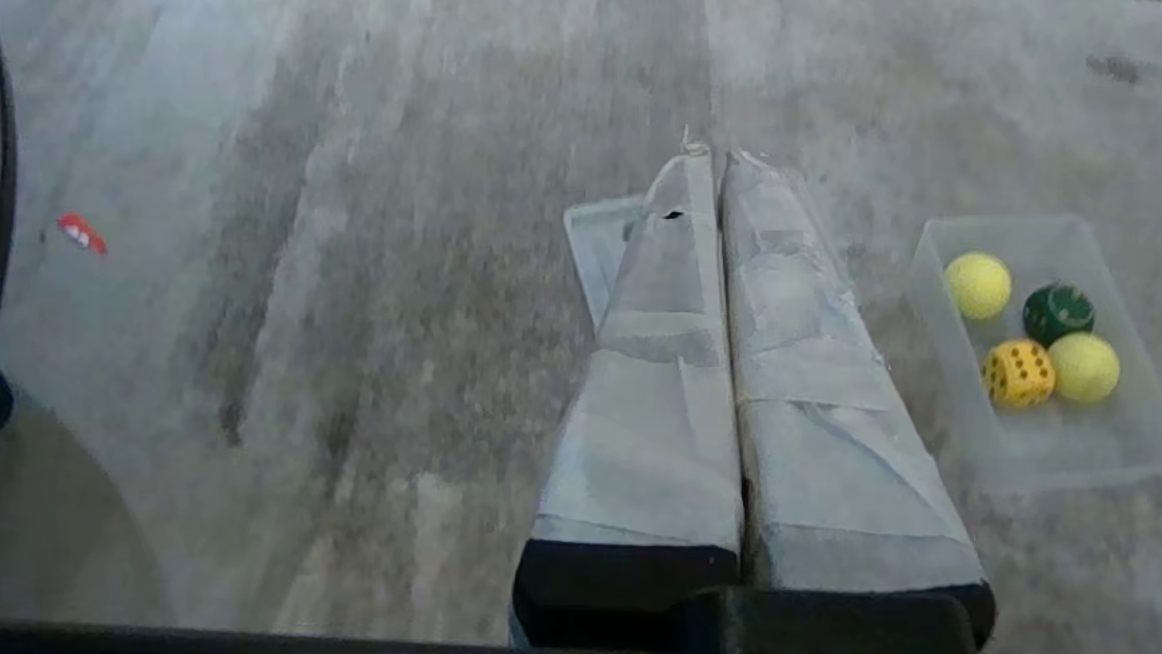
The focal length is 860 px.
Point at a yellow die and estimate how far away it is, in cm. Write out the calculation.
Location: (1014, 367)
Edge pixels: (985, 386), (1050, 362)
Apparent size = sqrt((1050 - 985)**2 + (386 - 362)**2) = 69 px
Physical size ~ 6.3 cm
Distance from the camera = focal length * physical size / apparent size = 860 * 6.3 / 69 = 78.5 cm
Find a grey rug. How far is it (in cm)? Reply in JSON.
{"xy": [332, 98], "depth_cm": 97.0}
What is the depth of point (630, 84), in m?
1.03
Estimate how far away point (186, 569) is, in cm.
68.6
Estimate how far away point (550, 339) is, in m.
0.83
